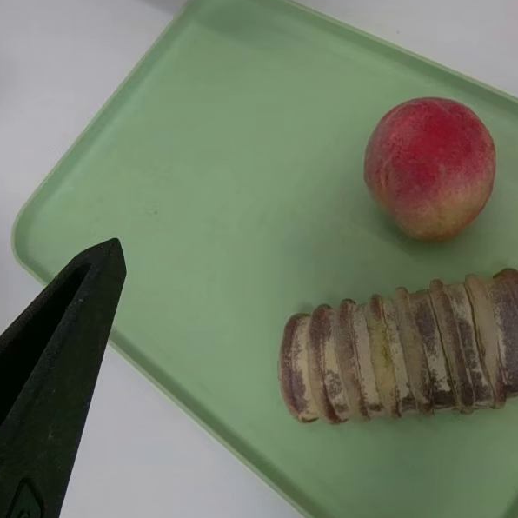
(1) Checking: how far is the tray at [209, 171] from my camera right now? Round it.
Solution: Seen from the camera, the tray at [209, 171] lies at a depth of 15 inches.
(2) Before the grasp: does the peach fit within a 2 inches grip aperture?
Solution: No
